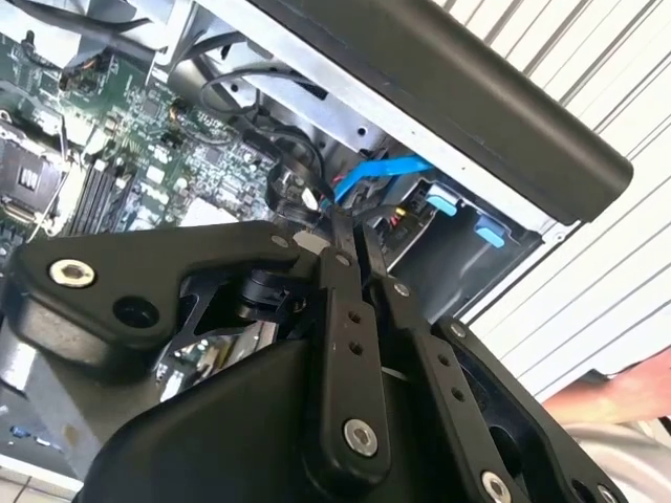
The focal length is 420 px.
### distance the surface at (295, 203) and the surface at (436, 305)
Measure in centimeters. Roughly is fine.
Just about 13 cm.

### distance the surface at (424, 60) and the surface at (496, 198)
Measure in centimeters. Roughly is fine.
Just about 7 cm.

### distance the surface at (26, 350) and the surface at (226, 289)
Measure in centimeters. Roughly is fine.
Just about 5 cm.

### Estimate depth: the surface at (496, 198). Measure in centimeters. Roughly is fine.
That's 19 cm.

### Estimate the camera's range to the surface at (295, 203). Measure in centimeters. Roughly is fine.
Close to 32 cm.

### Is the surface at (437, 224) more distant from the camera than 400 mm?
no

